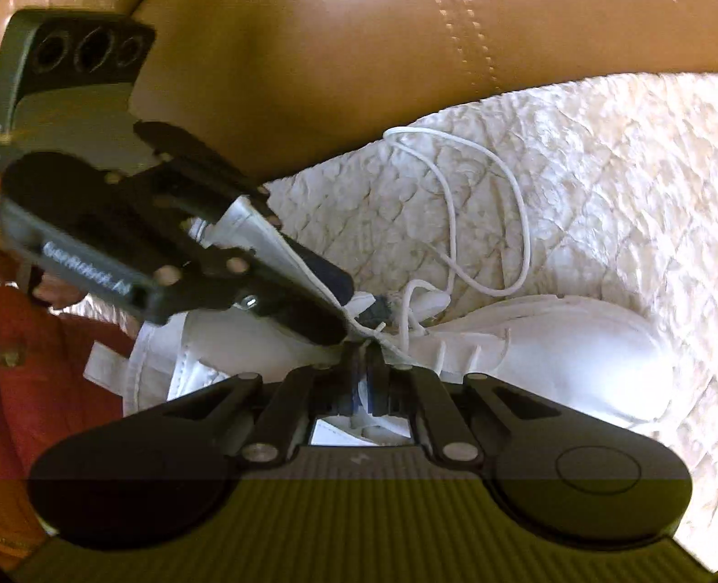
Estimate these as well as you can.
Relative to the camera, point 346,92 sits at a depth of 27.5 centimetres.
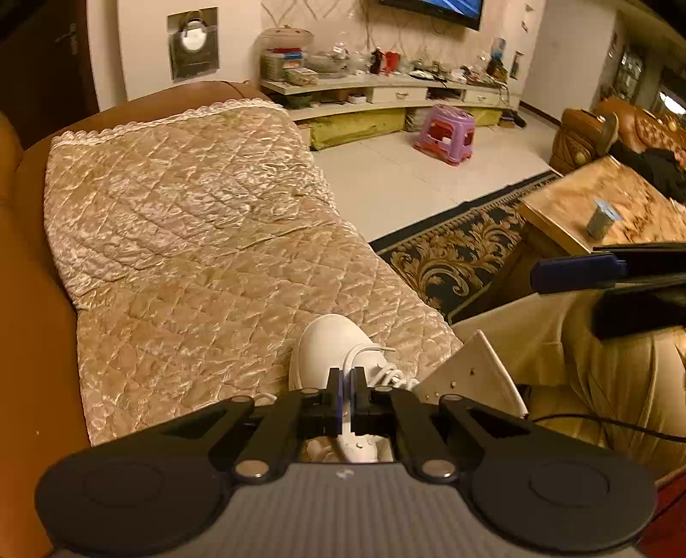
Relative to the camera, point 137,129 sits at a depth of 43.9 centimetres.
